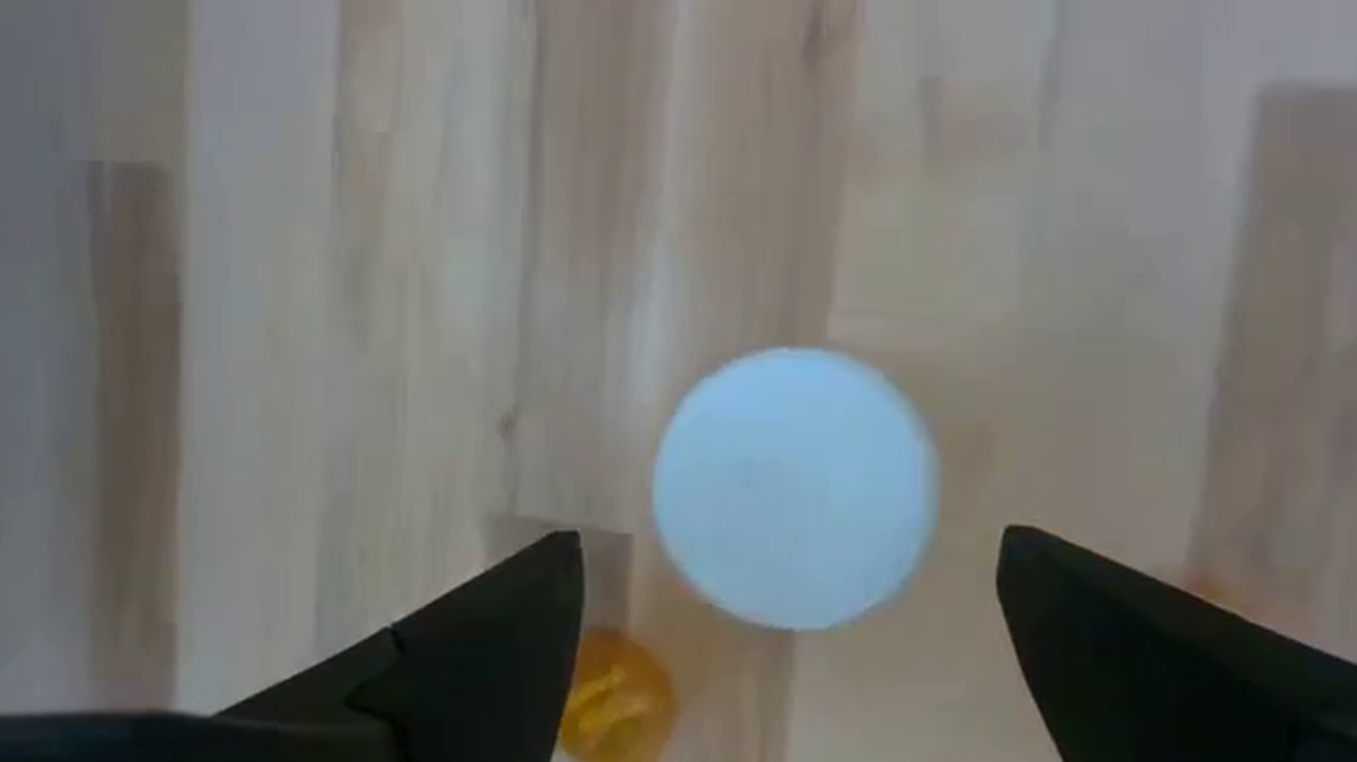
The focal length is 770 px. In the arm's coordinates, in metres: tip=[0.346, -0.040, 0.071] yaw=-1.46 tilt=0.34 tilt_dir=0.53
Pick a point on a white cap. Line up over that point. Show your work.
White cap: pixel (798, 458)
Going straight down, the gripper lands at: (794, 554)
Offset right in the image ≈ 0.001 m
Offset up in the image ≈ 0.015 m
Image right, in the arm's axes = (cos(yaw), sin(yaw)) = (cos(-1.46), sin(-1.46)) = (0.111, -0.994)
Image up, in the arm's axes = (-sin(yaw), cos(yaw)) = (0.994, 0.111)
Move = offset right × image right + offset up × image up = 0.001 × (0.111, -0.994) + 0.015 × (0.994, 0.111) = (0.015, 0.001) m
New position = tip + move = (0.346, -0.040) + (0.015, 0.001) = (0.361, -0.039) m
Length of the move = √(0.015² + 0.001²) = 0.015 m
Lined up to begin with (within 0.02 m)? 0.015 < 0.02, so yes
